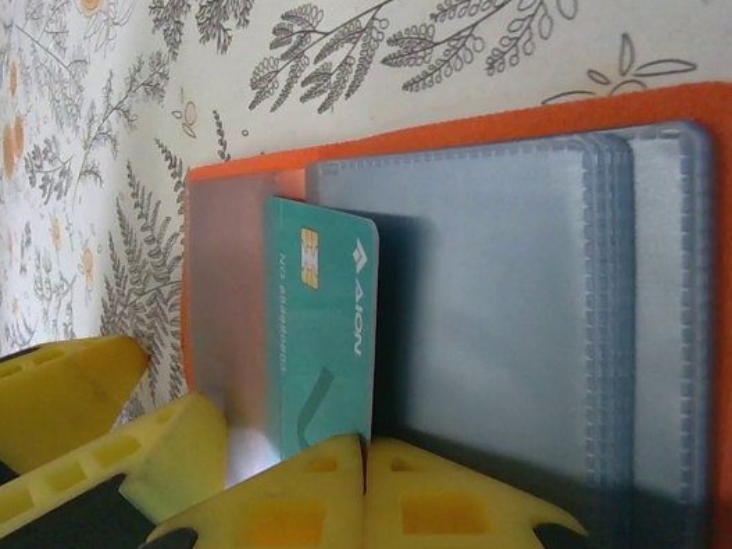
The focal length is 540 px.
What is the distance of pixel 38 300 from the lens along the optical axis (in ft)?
1.116

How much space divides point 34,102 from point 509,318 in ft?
1.109

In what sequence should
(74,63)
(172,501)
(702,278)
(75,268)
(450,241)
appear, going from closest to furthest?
(702,278) < (450,241) < (172,501) < (74,63) < (75,268)

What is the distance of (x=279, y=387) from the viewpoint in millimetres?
122

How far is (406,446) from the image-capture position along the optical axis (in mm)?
86

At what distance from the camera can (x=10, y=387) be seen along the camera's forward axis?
0.579ft

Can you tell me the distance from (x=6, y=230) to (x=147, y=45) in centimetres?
30.0

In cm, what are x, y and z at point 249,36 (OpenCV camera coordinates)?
(-3.0, -6.1, 13.7)

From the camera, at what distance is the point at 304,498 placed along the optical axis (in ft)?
0.234

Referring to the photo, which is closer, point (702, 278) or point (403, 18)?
point (702, 278)

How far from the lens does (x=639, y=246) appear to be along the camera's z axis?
0.214 feet

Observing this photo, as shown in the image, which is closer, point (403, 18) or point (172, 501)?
point (403, 18)

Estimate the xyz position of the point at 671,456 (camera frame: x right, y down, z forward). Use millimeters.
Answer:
(36, 22, 65)

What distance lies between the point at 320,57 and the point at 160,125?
88 millimetres

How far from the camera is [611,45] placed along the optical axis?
72mm

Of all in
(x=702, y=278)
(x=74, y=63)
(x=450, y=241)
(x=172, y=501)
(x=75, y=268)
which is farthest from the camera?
(x=75, y=268)

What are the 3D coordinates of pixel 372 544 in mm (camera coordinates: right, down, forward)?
(1, 30, 61)

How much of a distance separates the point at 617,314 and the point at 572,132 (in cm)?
2.5

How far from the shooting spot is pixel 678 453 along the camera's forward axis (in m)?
0.064

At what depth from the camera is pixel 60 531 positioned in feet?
0.353

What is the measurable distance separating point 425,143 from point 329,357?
1.68 inches

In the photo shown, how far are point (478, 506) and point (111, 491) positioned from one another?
3.24 inches

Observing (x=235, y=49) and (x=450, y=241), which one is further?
(x=235, y=49)
